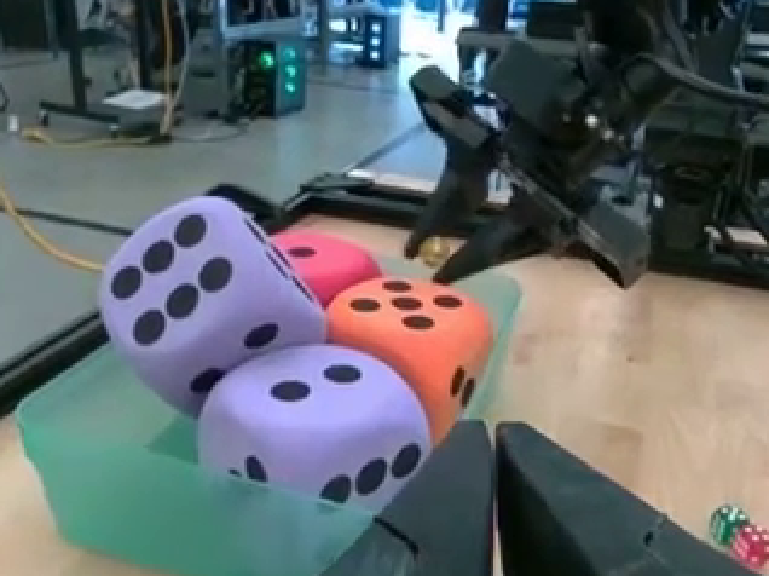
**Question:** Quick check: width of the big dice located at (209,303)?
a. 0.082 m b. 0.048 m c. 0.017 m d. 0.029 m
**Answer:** a

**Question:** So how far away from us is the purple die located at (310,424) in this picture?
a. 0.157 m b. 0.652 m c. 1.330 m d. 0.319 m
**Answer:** d

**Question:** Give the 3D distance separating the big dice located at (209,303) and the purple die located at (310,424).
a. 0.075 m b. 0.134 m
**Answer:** a

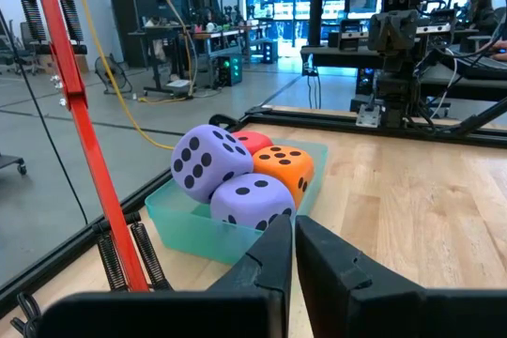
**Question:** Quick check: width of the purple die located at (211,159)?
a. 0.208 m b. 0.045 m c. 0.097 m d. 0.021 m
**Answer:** c

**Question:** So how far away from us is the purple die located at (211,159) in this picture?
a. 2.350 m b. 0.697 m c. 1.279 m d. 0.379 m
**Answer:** d

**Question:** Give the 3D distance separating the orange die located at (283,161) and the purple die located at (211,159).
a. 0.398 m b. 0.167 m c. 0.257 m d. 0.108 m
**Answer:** d

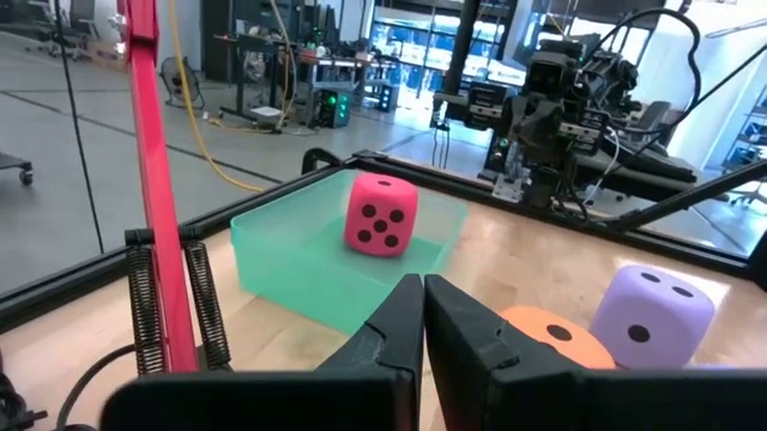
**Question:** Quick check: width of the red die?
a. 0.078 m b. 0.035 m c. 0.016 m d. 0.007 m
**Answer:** a

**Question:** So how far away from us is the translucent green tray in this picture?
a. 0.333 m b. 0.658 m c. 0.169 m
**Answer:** a

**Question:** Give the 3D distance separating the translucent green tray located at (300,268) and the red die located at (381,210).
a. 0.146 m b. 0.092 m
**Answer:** a

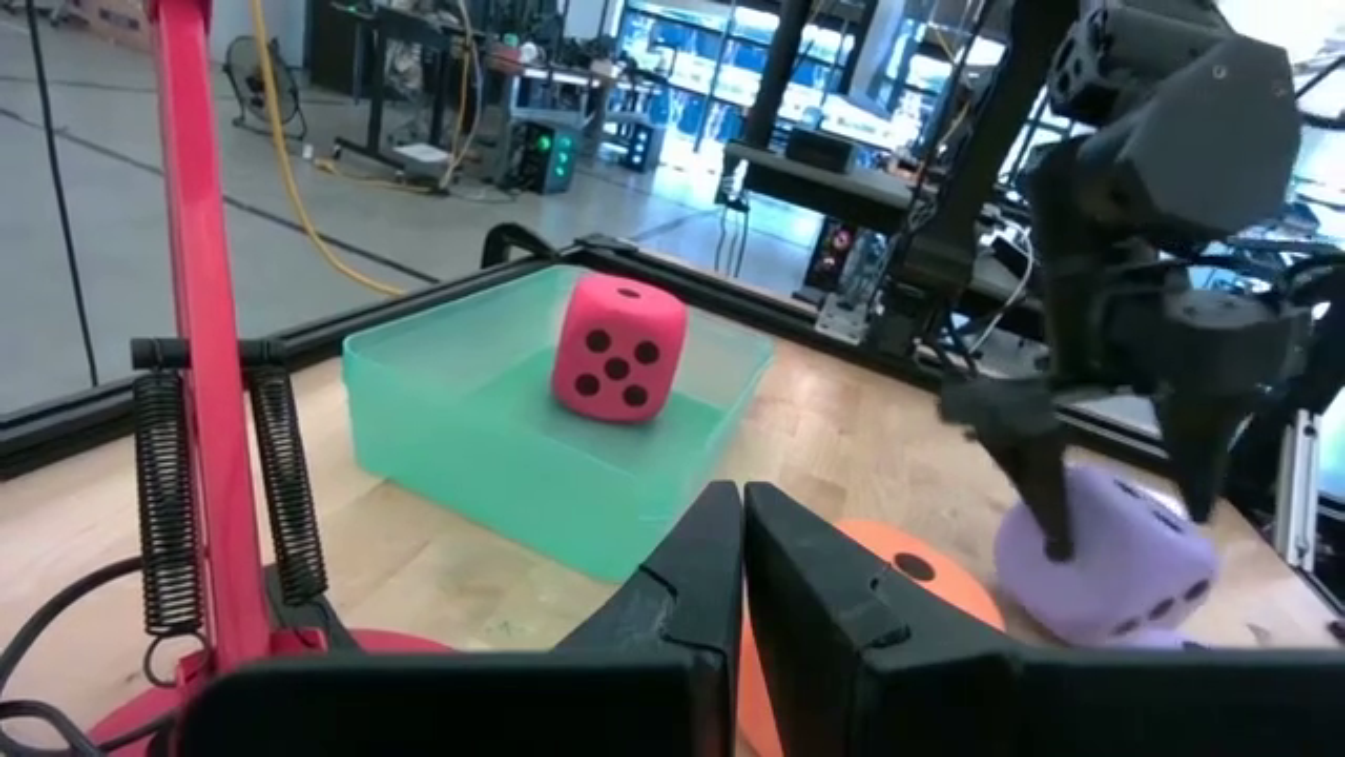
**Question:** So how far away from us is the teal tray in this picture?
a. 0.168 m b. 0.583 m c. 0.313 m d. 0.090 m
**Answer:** c

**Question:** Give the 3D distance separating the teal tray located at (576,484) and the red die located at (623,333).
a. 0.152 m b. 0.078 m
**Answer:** a

